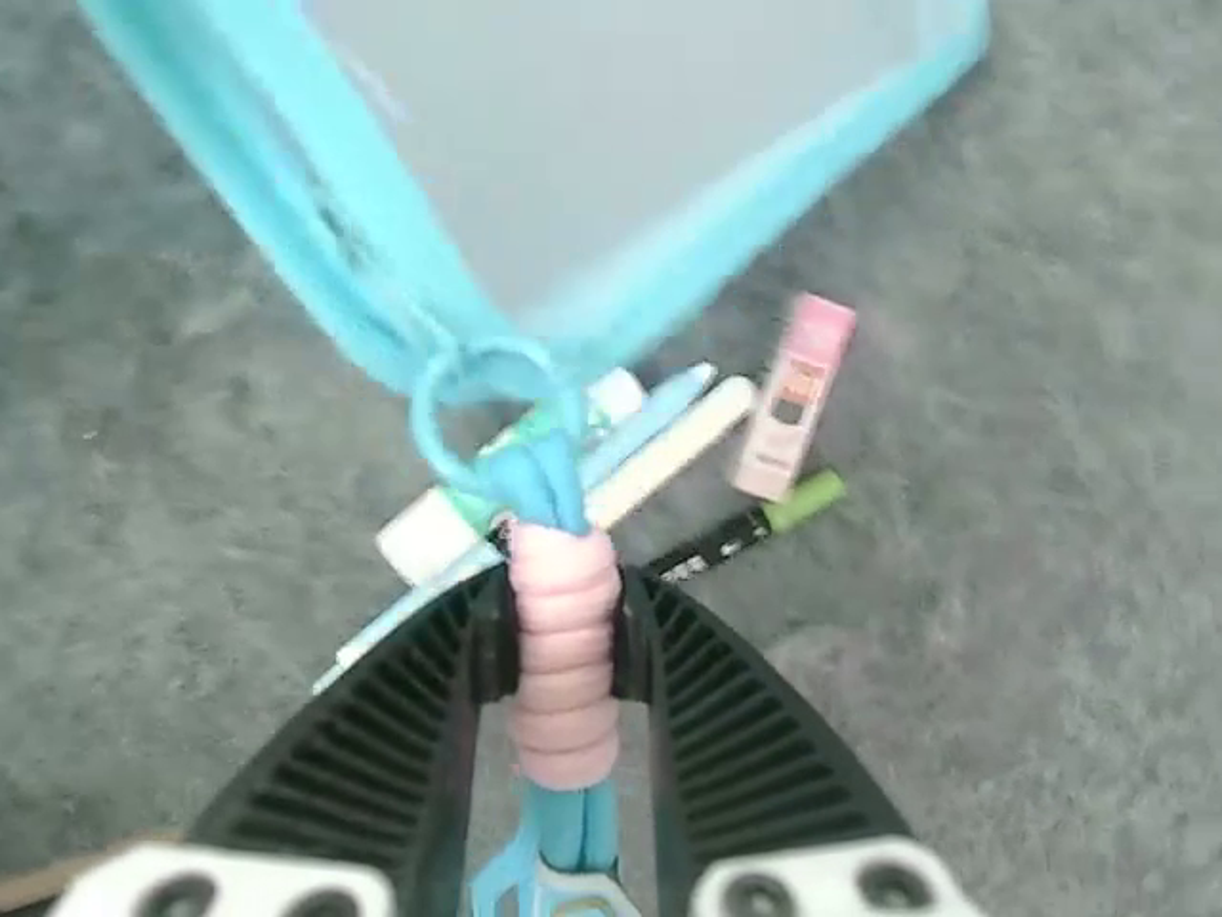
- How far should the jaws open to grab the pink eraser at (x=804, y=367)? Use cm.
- 1.8 cm
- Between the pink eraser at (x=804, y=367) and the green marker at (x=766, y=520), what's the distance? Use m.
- 0.048 m
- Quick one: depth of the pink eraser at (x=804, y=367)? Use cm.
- 25.2 cm
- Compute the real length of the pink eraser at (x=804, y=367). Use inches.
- 2.4 in
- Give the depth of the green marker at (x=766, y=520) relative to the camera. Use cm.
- 26.4 cm
